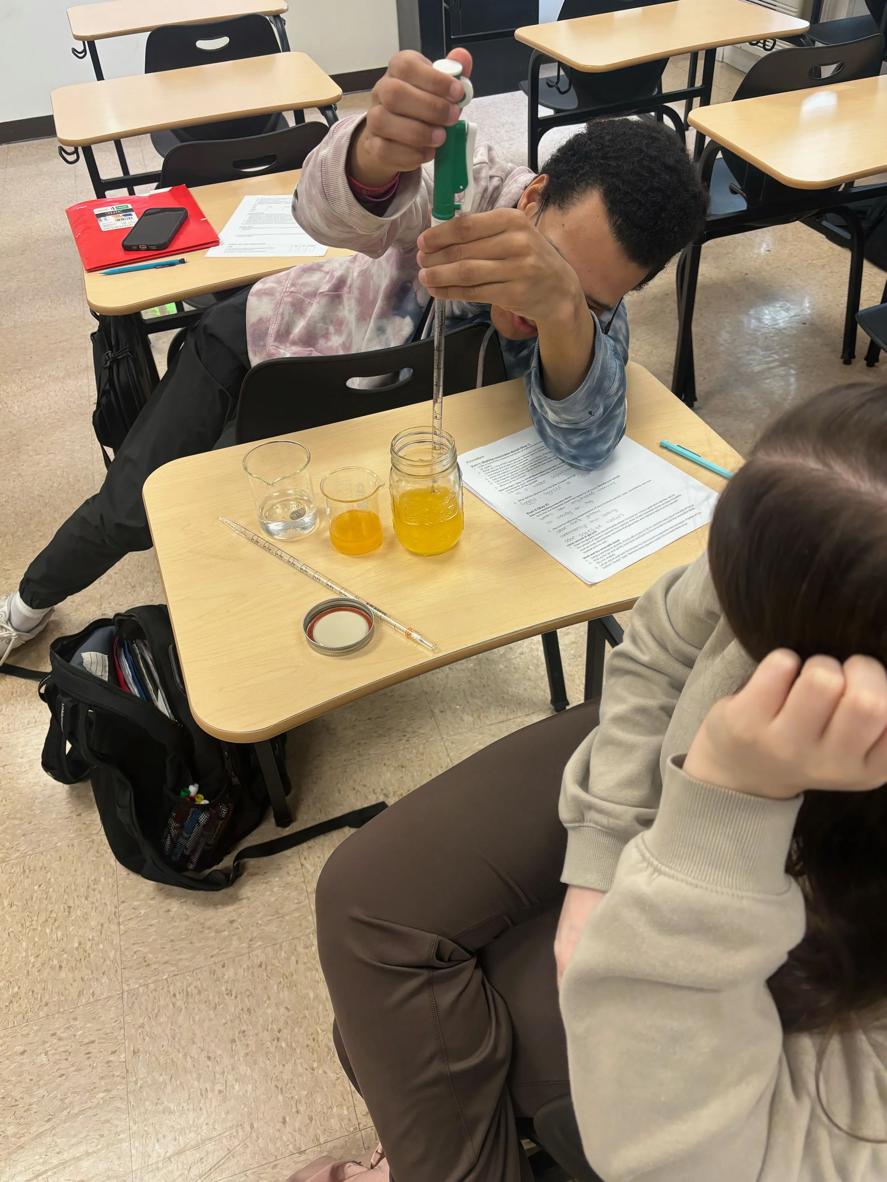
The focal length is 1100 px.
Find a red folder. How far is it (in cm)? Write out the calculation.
Location: (119, 221)
Edge pixels: (74, 233), (207, 220)
Size in the image = √((207 − 74)² + (233 − 220)²) = 134 px
Physical size ≈ 23.0 cm
Distance = focal length × physical size ÷ size in the image = 1100 × 23.0 ÷ 134 = 188.8 cm
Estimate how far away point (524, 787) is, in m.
1.135
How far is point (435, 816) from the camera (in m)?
1.126
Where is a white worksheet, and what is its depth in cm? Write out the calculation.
Location: (587, 500)
Edge pixels: (464, 476), (705, 524)
Size in the image = √((705 − 464)² + (524 − 476)²) = 246 px
Physical size ≈ 27.9 cm
Distance = focal length × physical size ÷ size in the image = 1100 × 27.9 ÷ 246 = 124.8 cm
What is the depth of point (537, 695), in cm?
181.8
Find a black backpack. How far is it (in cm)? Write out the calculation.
Location: (156, 757)
Edge pixels: (62, 638), (241, 870)
Size in the image = √((241 − 62)² + (870 − 638)²) = 293 px
Physical size ≈ 40.1 cm
Distance = focal length × physical size ÷ size in the image = 1100 × 40.1 ÷ 293 = 150.5 cm
